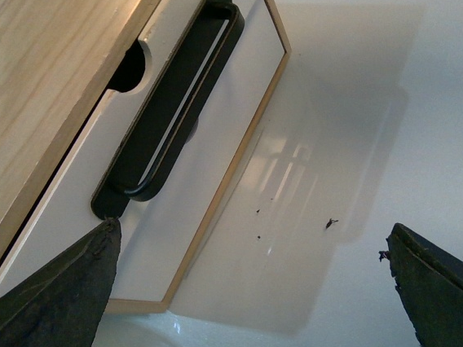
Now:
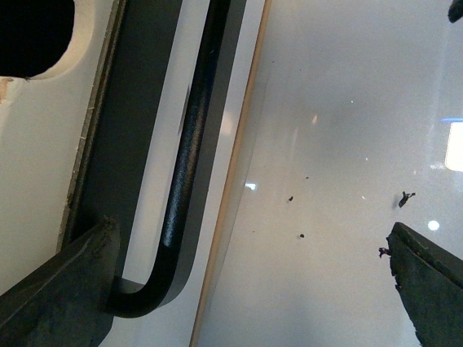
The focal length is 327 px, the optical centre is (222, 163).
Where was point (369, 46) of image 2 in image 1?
[332, 119]
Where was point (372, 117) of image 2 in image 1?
[323, 165]
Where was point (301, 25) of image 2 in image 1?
[292, 99]
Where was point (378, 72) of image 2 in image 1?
[334, 137]
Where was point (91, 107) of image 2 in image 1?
[140, 110]
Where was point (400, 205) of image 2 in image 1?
[326, 227]
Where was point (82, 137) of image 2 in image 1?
[133, 121]
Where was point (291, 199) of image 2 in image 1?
[258, 211]
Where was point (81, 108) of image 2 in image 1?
[136, 109]
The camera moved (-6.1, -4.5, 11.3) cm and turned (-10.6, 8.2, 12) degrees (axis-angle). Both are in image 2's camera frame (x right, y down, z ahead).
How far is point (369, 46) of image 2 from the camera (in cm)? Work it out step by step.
Same point in image 1: (332, 119)
Lens distortion: small
Without the rotation = (332, 119) rotated by (10.6, -8.2, -12) degrees = (268, 40)
Parallax in x = 268 - 369 = -101 px
Pixels from centre = 268 - 222 = 46 px
Depth = (focal length · move right - pixels from centre · move ahead) / parallax = (327 · (-6.1) - 46 · 11.3) / (-101) = (-1994.7 - 519.8) / (-101) = -2514.5 / (-101) = 24.9 cm
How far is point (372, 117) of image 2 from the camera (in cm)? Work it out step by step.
Same point in image 1: (323, 165)
Lens distortion: small
Without the rotation = (323, 165) rotated by (10.6, -8.2, -12) degrees = (267, 89)
Parallax in x = 267 - 372 = -105 px
Pixels from centre = 267 - 222 = 45 px
Depth = (focal length · move right - pixels from centre · move ahead) / parallax = (327 · (-6.1) - 45 · 11.3) / (-105) = (-1994.7 - 508.5) / (-105) = -2503.2 / (-105) = 23.8 cm
